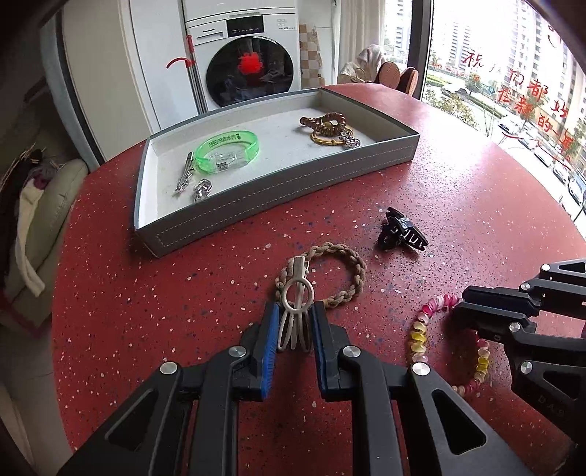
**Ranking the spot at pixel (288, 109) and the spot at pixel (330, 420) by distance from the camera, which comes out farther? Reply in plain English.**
The spot at pixel (288, 109) is deeper.

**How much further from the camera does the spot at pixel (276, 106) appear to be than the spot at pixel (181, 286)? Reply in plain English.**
Approximately 6.3 in.

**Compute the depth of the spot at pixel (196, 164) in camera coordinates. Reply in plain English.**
Depth: 8.9 in.

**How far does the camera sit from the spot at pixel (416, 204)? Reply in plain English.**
It's roughly 7.3 in from the lens.

